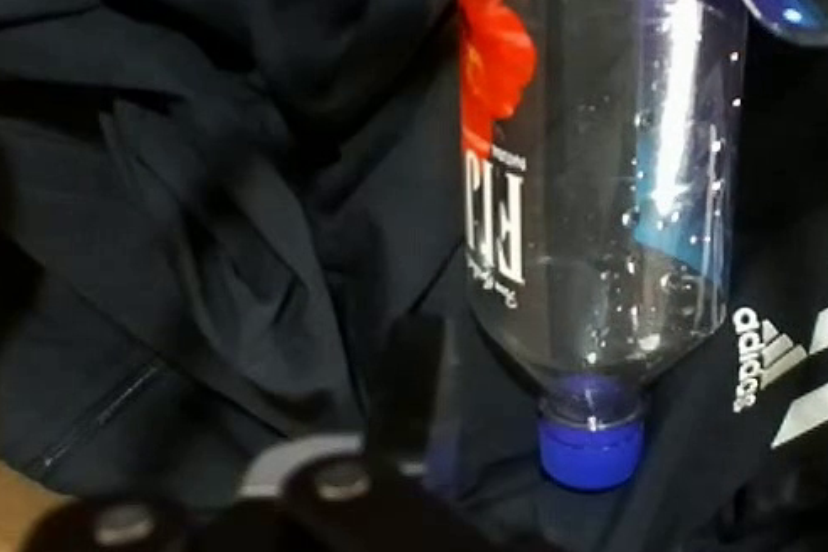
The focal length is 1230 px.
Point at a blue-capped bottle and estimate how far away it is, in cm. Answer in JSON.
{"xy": [598, 4], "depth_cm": 28.7}
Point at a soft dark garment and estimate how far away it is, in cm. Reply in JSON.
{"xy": [148, 4], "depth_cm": 32.5}
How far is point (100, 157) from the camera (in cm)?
37.8
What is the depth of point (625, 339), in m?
0.32
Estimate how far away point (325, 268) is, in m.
0.36
